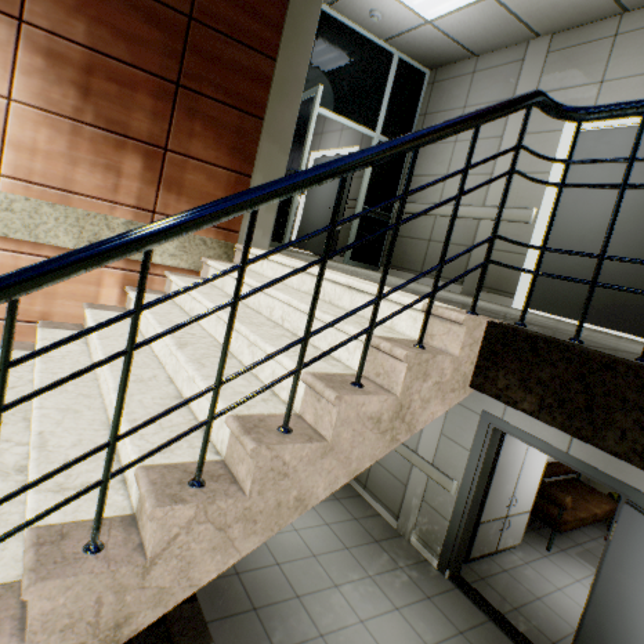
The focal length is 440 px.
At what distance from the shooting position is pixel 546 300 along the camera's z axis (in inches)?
192

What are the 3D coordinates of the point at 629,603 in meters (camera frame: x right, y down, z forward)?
(2.67, 2.43, 3.79)

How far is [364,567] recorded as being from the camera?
5.49 metres

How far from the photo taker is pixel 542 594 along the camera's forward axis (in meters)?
5.70

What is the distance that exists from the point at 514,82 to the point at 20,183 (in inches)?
220

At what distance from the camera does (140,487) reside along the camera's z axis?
1.40 metres

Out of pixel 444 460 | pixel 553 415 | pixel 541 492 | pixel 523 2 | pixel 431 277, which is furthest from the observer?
pixel 541 492

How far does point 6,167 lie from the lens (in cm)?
307

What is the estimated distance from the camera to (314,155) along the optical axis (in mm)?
9669

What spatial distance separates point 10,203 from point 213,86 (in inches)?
68.3

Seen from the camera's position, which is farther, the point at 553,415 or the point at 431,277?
the point at 431,277

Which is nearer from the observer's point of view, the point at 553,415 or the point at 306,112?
the point at 553,415

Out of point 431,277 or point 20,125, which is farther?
point 431,277

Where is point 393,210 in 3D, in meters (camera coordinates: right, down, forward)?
(1.19, -1.85, 7.22)

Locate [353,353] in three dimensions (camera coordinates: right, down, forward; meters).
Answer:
(0.14, 0.14, 1.96)

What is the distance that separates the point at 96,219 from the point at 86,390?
5.20 ft

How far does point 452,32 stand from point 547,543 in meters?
7.50

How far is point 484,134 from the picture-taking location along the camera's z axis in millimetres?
5847

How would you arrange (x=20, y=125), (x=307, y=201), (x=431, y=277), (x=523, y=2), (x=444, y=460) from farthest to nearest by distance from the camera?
(x=307, y=201) → (x=431, y=277) → (x=444, y=460) → (x=523, y=2) → (x=20, y=125)

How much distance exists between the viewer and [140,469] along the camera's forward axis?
1.47 meters

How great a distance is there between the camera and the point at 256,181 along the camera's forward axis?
3919 mm

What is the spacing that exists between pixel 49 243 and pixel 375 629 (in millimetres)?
4692

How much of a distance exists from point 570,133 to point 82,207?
196 inches
